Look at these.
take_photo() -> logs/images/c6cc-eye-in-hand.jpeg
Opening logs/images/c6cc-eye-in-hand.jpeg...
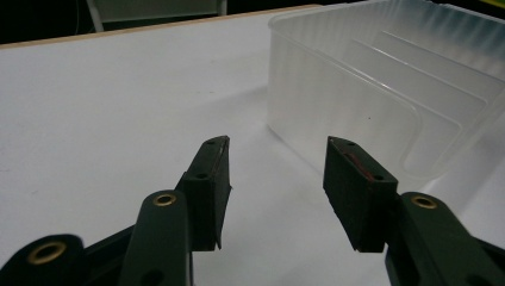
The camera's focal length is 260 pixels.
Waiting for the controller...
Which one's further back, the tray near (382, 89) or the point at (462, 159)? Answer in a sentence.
The point at (462, 159) sits farther back.
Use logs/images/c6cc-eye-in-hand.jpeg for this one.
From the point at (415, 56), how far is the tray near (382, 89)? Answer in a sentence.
I get 16.5 cm.
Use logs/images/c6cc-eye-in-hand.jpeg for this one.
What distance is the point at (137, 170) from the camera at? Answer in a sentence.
It's 19.1 cm away.
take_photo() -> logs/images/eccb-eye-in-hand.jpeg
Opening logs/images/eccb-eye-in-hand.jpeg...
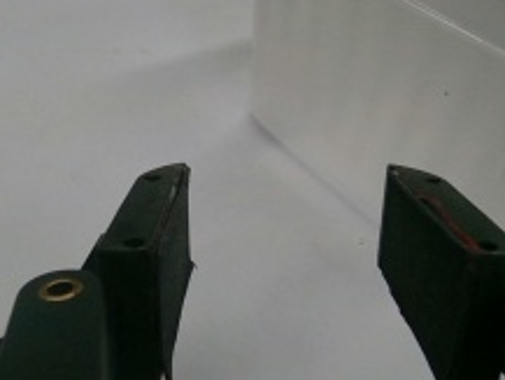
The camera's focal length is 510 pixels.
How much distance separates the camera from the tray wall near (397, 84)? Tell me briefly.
16.1 cm from the camera.
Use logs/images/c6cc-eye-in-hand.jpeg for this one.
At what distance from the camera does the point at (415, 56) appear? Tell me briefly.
Somewhere near 25.3 cm.
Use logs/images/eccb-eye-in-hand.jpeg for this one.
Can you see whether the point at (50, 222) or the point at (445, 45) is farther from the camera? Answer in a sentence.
The farther one is the point at (50, 222).
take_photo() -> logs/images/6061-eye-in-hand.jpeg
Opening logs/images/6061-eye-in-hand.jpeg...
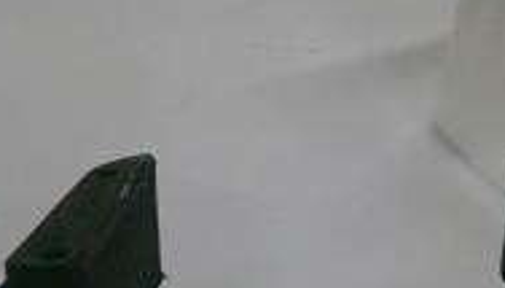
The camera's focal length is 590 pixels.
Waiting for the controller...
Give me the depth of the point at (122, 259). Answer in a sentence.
It's about 8.2 cm away.
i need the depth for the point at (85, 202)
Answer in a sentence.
It's about 8.3 cm away.
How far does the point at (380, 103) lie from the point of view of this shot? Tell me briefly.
Approximately 27.1 cm.
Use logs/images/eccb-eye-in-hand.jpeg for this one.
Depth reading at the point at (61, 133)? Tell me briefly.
Roughly 21.6 cm.
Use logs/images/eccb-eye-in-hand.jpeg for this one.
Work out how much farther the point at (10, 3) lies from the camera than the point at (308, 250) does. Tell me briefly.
Around 9.1 cm, I think.
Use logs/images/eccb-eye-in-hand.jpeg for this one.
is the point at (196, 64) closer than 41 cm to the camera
Yes
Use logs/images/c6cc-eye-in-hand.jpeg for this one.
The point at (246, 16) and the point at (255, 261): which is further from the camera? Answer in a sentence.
That would be the point at (246, 16).
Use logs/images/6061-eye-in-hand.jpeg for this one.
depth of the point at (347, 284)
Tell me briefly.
Estimated at 19.3 cm.
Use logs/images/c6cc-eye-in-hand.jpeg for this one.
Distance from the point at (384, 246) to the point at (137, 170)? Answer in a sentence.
The distance is about 16.9 cm.
